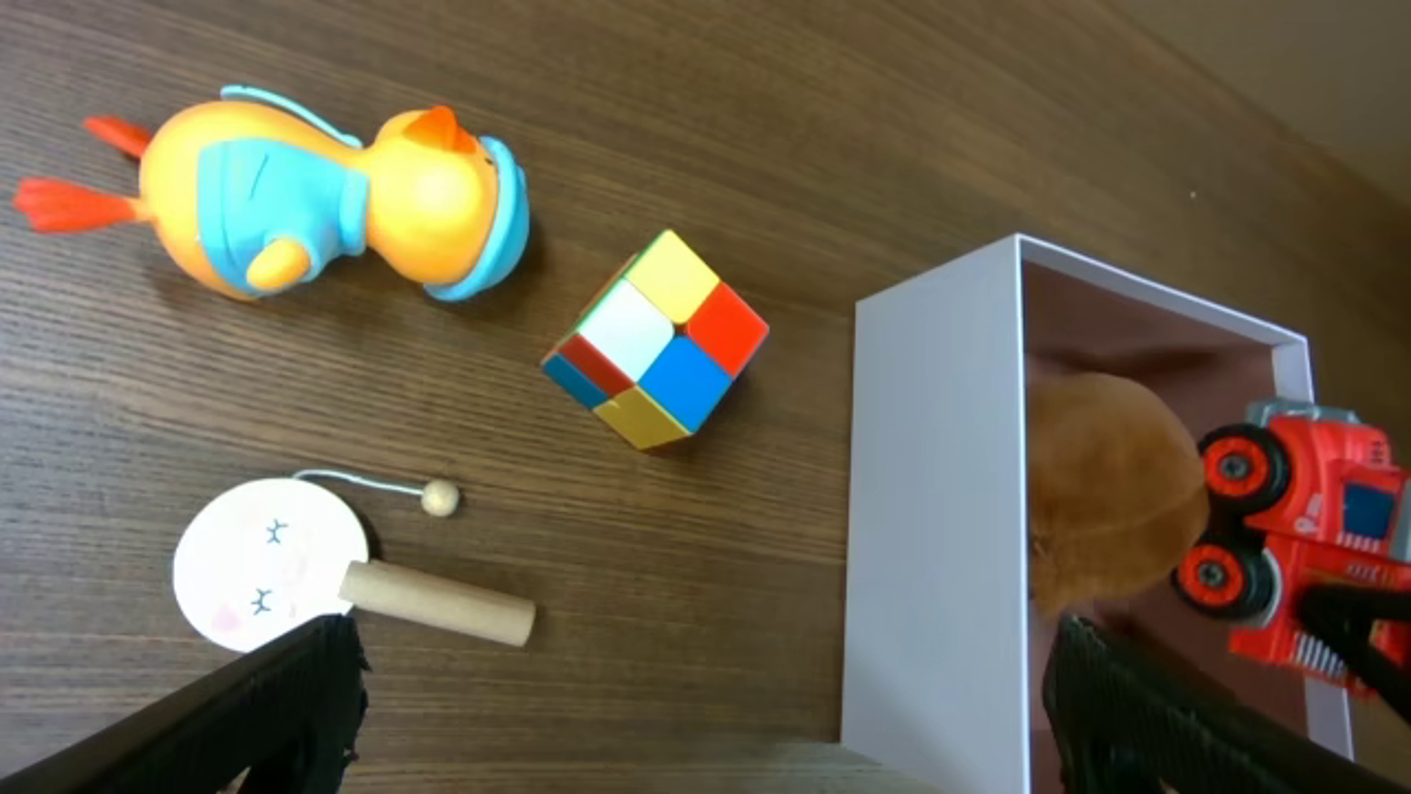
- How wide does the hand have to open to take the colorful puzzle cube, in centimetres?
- around 5.0 cm
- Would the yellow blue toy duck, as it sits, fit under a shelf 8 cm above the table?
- yes
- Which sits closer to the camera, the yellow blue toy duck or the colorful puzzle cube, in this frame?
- the yellow blue toy duck
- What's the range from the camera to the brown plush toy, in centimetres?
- around 27.3 cm
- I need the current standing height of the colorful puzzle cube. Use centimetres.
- around 5.2 cm
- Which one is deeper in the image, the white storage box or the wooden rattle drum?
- the white storage box
